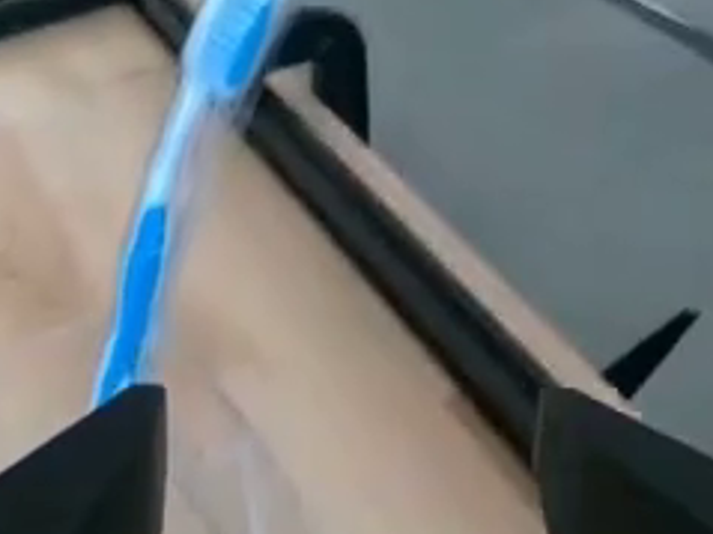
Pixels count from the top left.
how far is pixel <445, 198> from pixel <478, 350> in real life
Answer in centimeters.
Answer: 143.6 centimeters
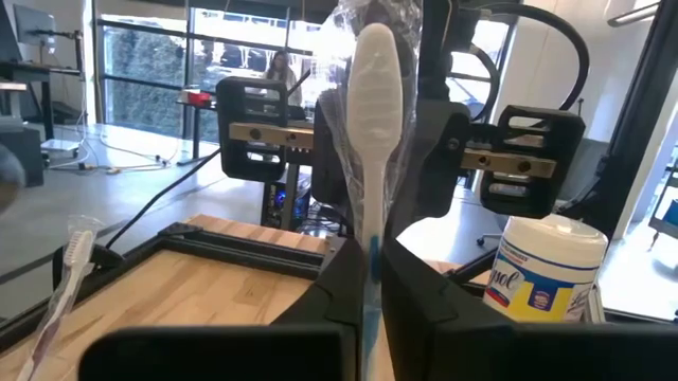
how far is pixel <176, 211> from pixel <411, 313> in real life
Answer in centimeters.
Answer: 311.9 centimeters
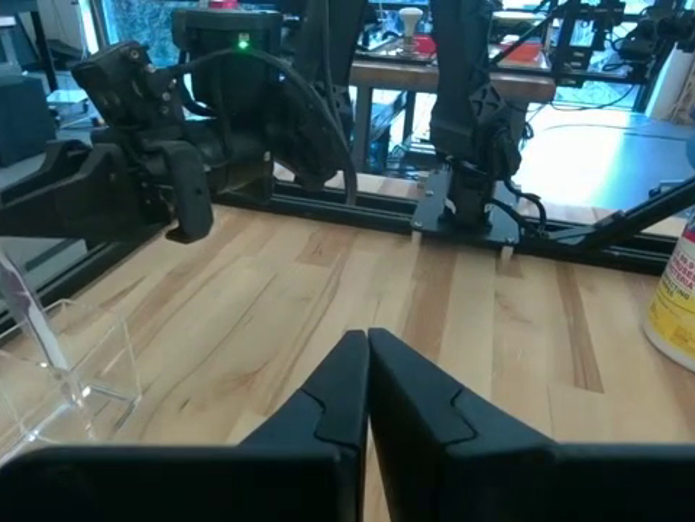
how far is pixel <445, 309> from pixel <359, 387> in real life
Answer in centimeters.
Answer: 39.5 centimeters
